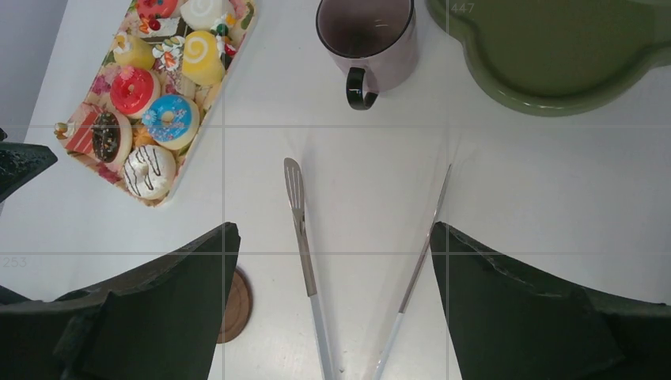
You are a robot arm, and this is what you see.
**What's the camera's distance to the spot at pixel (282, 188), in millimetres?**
395 mm

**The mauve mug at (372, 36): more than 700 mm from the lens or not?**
No

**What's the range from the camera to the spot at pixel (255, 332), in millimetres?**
379 mm

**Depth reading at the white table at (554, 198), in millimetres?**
311 mm

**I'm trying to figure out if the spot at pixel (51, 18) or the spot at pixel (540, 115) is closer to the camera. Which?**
The spot at pixel (540, 115)

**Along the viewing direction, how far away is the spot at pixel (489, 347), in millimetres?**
93 mm

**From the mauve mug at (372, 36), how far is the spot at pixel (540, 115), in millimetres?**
187 mm

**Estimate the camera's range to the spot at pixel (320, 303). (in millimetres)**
363 mm

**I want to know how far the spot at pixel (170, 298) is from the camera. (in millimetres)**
87 mm

